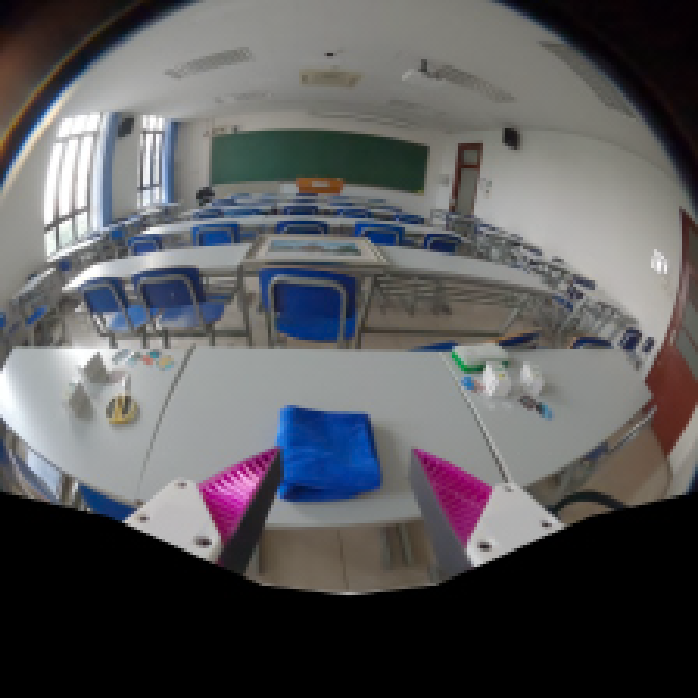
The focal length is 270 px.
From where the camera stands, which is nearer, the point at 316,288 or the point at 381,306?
the point at 316,288

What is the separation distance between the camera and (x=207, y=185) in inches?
210.84

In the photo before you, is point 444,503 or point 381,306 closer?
point 444,503

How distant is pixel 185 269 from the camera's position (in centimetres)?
94.4

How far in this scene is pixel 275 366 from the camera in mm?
563

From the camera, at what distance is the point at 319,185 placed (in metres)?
4.967

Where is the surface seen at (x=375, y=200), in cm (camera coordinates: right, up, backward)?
(49.3, 278.4, -462.6)

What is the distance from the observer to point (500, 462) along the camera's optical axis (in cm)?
40.5

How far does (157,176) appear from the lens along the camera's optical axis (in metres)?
4.325

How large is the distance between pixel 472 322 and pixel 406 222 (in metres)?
1.284

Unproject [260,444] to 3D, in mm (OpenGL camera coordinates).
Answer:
(-143, -153, -401)

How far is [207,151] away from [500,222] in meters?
7.109

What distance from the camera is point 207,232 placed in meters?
1.721

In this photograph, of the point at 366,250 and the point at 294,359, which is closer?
the point at 294,359

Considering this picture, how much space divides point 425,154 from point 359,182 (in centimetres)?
210.1

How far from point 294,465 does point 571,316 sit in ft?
10.341

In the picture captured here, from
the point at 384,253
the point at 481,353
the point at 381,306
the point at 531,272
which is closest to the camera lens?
the point at 481,353

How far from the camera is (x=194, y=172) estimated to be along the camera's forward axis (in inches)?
198.31

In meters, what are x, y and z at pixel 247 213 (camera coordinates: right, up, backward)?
(-1.055, 1.397, -2.446)

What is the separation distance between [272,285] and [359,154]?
22.002 feet

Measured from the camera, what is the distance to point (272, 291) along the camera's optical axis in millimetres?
1013

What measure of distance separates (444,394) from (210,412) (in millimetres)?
462

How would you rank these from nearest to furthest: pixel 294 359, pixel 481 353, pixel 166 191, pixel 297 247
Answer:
pixel 294 359 < pixel 481 353 < pixel 297 247 < pixel 166 191
